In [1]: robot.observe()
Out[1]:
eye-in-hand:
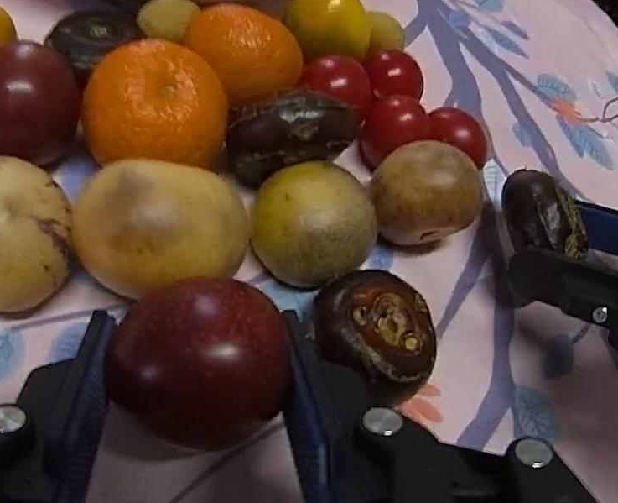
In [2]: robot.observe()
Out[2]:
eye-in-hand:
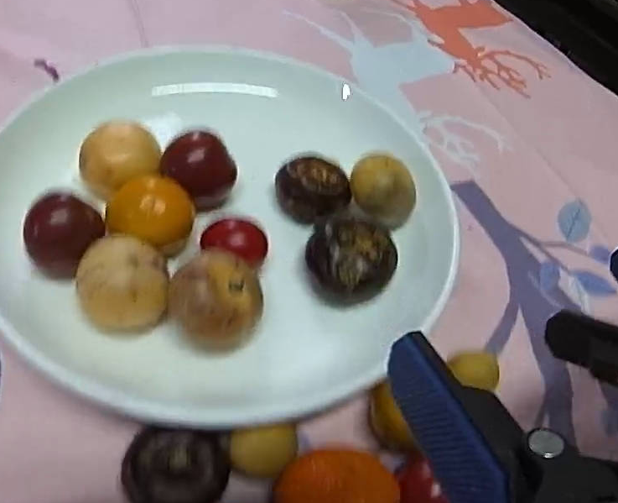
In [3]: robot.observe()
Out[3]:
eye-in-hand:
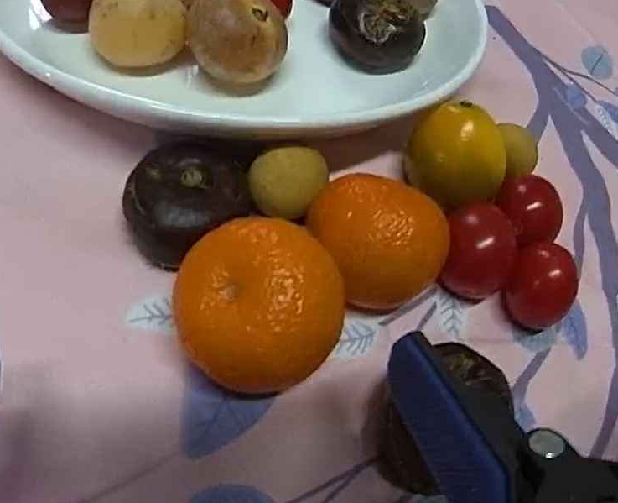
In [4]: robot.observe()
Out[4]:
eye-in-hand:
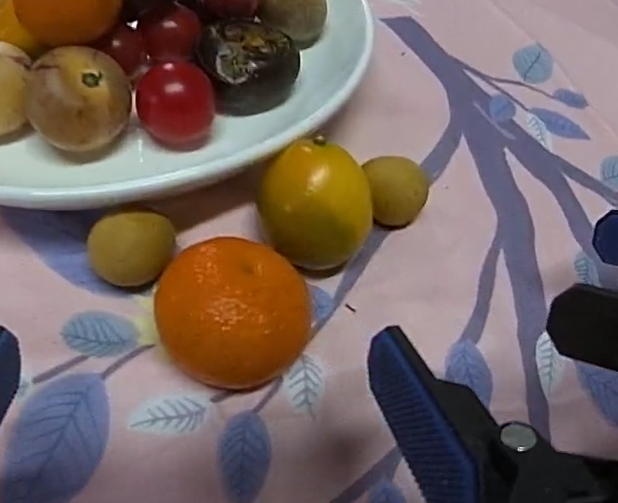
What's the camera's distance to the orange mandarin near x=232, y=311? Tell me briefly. The camera is 5.2 in from the orange mandarin near x=232, y=311.
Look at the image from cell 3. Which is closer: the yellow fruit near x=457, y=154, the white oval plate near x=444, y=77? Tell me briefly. The yellow fruit is the nearer one.
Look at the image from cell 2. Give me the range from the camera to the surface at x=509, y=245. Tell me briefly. Depth: 12.1 in.
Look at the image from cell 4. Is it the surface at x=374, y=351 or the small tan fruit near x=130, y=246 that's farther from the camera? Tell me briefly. The more distant is the small tan fruit near x=130, y=246.
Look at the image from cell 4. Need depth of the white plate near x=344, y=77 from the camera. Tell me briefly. Maybe 7.9 in.
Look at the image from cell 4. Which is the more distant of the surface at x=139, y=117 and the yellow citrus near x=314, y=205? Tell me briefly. The farther one is the surface at x=139, y=117.
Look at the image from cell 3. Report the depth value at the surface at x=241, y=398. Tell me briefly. The surface at x=241, y=398 sits about 5.7 in away.
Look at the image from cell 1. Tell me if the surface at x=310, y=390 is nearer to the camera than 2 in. No.
